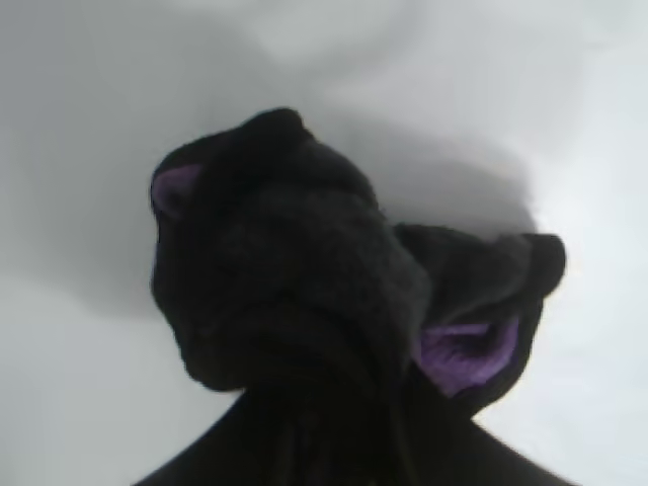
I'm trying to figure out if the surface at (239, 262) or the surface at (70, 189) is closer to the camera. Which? The surface at (239, 262), by the look of it.
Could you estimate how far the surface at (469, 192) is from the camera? Looks like 13.6 cm.
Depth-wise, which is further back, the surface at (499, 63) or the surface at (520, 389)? Farther: the surface at (520, 389)
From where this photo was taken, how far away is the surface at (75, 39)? Roughly 13.2 cm from the viewpoint.
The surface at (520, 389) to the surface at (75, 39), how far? They're about 15.6 cm apart.
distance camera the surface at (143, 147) Maybe 13.8 cm.
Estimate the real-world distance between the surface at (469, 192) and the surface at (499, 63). They're about 3.3 cm apart.
